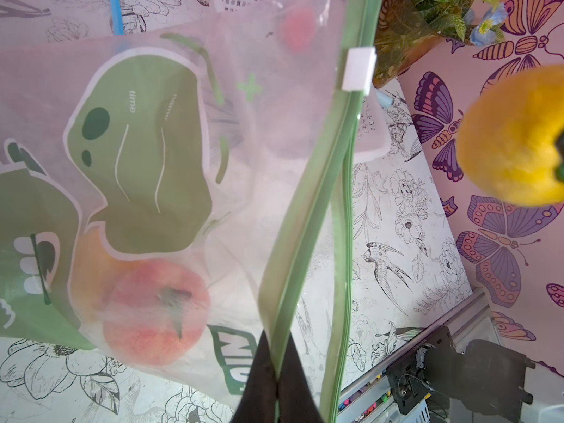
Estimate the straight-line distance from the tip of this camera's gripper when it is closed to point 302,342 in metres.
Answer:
0.299

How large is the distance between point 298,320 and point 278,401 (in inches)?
12.52

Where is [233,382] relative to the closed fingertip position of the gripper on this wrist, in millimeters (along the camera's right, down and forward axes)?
(-60, 151, 203)

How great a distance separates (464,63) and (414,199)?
327mm

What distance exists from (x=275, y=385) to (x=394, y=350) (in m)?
0.471

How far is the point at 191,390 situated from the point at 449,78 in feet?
2.650

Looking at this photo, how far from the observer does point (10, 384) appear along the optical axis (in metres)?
0.215

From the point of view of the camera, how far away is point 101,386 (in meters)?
0.245

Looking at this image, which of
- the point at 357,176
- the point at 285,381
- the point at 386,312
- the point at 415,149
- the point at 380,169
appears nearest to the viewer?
the point at 285,381

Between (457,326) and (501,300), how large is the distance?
0.541 ft

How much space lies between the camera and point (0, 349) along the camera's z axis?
0.217 m

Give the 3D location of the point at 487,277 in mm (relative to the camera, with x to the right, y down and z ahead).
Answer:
(517, 156, 609)

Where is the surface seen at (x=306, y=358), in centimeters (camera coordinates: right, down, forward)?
(3.6, 20.5, 35.7)

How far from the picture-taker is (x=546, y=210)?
0.506 meters

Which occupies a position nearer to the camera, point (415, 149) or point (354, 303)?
point (354, 303)

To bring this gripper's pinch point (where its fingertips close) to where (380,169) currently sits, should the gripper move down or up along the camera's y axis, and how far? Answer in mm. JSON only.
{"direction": "up", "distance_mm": 140}

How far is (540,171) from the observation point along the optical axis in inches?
5.13

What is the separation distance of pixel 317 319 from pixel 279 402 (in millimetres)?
341

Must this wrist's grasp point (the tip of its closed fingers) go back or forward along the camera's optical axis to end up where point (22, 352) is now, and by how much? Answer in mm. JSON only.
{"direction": "forward", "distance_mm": 127}

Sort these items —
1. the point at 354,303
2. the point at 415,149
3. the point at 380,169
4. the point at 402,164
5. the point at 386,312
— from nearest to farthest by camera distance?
the point at 354,303
the point at 386,312
the point at 380,169
the point at 402,164
the point at 415,149

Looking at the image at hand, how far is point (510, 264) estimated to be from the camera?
569 mm

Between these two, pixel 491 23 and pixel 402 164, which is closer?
pixel 491 23

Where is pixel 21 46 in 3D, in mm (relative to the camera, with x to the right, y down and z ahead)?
(-314, -187, 276)

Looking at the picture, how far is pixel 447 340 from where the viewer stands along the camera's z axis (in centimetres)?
50.0

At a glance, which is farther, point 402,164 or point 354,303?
point 402,164

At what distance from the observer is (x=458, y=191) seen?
62.6cm

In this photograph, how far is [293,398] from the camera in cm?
6.4
